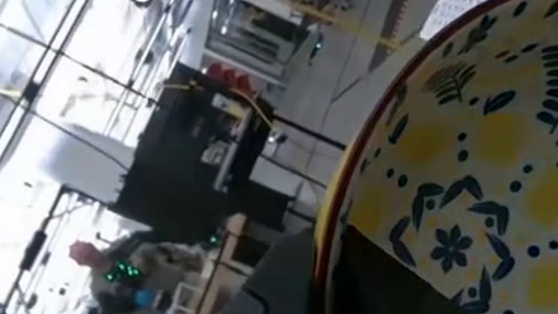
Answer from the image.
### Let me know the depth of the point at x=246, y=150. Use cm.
Approx. 279.8 centimetres.

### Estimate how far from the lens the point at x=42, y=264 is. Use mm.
Approx. 3348 millimetres.

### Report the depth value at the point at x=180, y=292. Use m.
Approx. 2.863 metres.

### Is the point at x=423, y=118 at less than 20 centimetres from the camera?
Yes.

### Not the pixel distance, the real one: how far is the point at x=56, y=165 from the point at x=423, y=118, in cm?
Approx. 379.5 centimetres.

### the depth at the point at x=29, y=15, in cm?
Approx. 366.6 centimetres.

